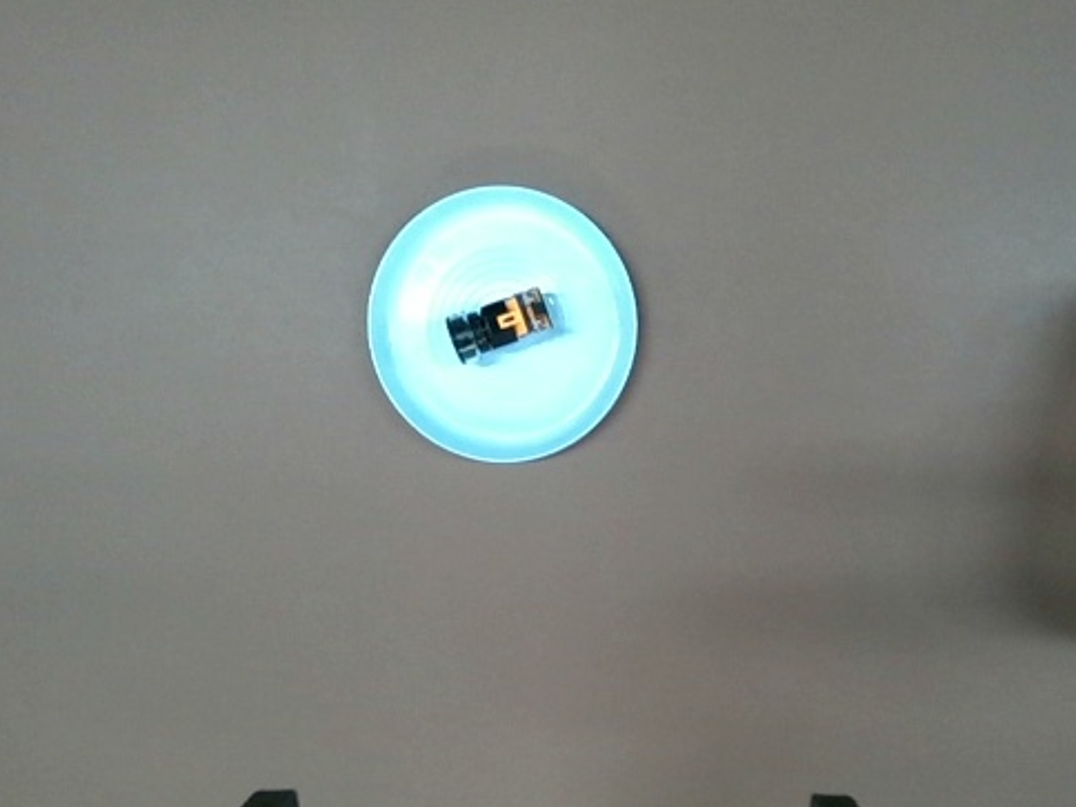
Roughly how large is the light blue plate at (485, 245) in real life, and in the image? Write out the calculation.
Actual size: about 18.4 cm
Opposite edges: (502, 187), (502, 461)
Apparent size = 461 - 187 = 274 px
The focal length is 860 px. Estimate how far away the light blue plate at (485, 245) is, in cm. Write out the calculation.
Depth = focal length * actual size / apparent size = 860 * 18.4 / 274 = 57.8 cm
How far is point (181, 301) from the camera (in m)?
0.611
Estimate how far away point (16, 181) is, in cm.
60.1
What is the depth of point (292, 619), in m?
0.649
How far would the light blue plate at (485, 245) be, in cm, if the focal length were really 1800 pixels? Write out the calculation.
Depth = focal length * actual size / apparent size = 1800 * 18.4 / 274 = 120.9 cm
